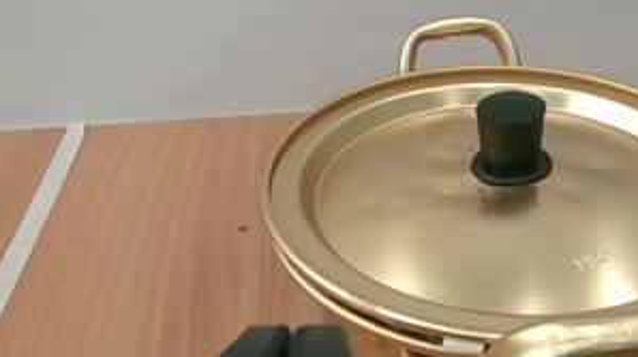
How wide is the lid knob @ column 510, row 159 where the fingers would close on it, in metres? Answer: About 0.020 m
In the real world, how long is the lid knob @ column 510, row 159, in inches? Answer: About 1.2 in
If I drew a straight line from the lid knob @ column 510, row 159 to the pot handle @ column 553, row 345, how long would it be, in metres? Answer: About 0.088 m
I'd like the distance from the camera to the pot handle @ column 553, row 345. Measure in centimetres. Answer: About 20.0 cm
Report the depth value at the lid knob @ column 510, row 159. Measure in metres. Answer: About 0.276 m
